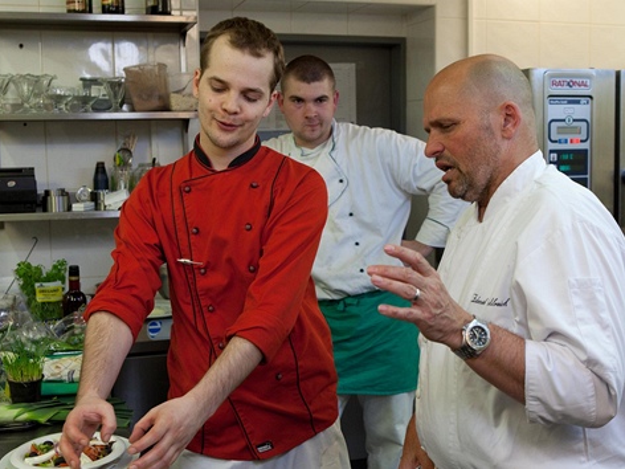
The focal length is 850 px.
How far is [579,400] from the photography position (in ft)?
4.68

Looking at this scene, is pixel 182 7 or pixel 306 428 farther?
pixel 182 7

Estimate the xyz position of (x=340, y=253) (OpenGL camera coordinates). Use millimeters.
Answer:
(108, -73, -3238)

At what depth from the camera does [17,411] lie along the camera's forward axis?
2111 millimetres

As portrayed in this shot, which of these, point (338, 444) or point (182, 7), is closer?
point (338, 444)

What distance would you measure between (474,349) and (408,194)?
6.47ft

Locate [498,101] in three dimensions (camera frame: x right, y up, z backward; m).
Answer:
(0.37, 0.26, -1.67)

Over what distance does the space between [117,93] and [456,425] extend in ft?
7.45

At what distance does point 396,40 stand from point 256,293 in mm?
2661

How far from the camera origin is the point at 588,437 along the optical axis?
1.56 metres

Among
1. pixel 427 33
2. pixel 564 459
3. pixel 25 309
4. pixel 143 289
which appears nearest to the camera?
pixel 564 459

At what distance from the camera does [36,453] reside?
180 centimetres

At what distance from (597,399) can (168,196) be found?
1.02m

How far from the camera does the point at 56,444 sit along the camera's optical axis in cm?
182

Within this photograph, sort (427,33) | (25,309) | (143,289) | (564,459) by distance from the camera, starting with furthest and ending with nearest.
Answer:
(427,33) → (25,309) → (143,289) → (564,459)

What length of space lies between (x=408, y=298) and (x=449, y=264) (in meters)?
0.52

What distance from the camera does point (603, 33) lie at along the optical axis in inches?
161

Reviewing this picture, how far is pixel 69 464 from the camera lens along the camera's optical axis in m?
1.56

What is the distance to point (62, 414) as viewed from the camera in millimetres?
2113

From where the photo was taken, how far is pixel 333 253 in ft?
10.6

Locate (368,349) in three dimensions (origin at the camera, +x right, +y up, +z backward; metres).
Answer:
(0.21, -0.44, -3.24)

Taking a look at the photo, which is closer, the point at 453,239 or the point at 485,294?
the point at 485,294

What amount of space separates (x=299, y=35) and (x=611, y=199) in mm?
1603
